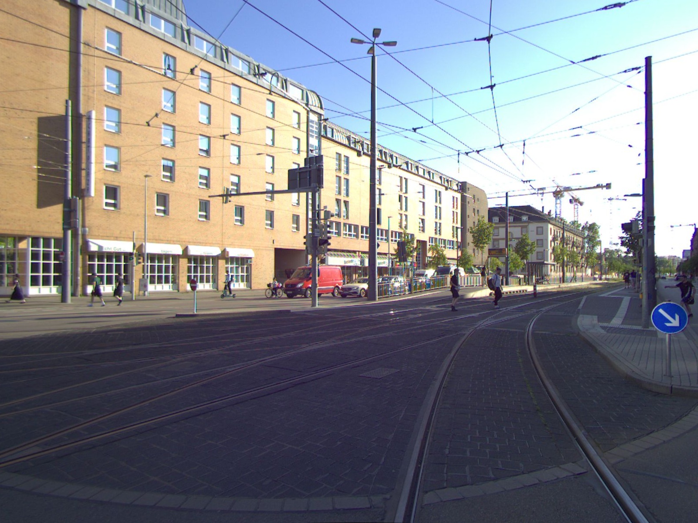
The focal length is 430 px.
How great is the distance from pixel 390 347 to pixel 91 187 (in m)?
28.8

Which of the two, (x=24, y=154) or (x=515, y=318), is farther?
(x=24, y=154)

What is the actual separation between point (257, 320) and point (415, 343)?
20.4 ft

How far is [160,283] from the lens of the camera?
35291mm

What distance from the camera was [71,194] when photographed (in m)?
30.1

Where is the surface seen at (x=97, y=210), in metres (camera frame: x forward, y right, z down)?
(31.32, -17.97, -3.51)

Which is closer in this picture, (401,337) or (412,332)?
(401,337)

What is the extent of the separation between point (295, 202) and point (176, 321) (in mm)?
35692

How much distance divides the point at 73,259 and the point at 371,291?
69.2 ft

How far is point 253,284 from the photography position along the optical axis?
4286cm

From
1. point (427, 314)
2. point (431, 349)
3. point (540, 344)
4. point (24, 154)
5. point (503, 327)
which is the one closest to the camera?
point (431, 349)

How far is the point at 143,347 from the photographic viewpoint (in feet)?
29.5

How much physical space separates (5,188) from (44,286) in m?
6.28

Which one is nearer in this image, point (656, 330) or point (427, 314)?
point (656, 330)

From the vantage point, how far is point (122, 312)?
17191mm

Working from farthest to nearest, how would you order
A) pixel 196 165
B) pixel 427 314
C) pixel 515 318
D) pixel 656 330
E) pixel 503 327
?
pixel 196 165 → pixel 427 314 → pixel 515 318 → pixel 503 327 → pixel 656 330

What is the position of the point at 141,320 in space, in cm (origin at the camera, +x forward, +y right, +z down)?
(1391, -660, 180)

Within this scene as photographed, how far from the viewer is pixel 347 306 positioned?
63.5 feet

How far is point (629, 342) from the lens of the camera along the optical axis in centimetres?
898

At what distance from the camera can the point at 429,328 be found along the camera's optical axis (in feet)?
39.5

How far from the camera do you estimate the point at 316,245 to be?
65.1 ft

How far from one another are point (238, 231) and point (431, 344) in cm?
3464

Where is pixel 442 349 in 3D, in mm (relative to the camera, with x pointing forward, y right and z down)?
(8861, 1952, 1756)
